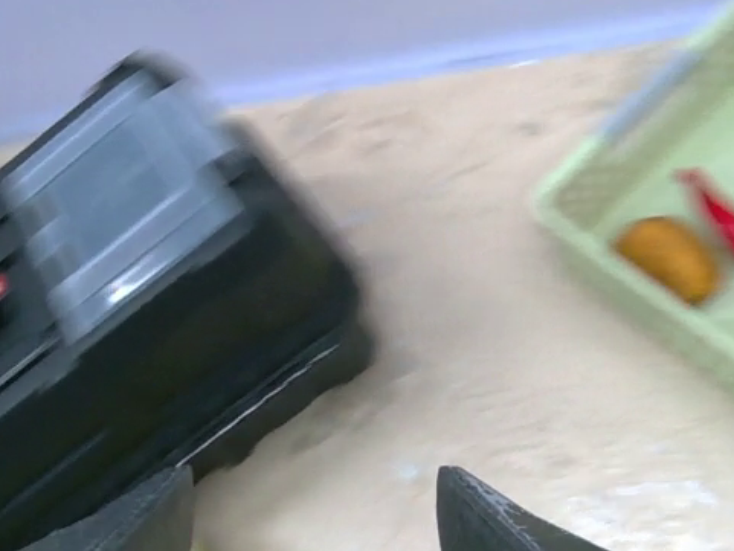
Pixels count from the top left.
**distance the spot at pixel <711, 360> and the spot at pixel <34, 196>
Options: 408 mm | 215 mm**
408 mm

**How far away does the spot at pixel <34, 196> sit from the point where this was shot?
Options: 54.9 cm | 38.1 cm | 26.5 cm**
38.1 cm

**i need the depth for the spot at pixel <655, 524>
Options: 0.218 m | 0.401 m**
0.401 m

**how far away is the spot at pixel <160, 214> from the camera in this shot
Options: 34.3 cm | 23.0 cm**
34.3 cm

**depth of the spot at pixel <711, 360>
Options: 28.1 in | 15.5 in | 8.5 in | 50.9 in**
15.5 in

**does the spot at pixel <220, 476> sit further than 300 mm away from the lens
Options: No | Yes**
Yes

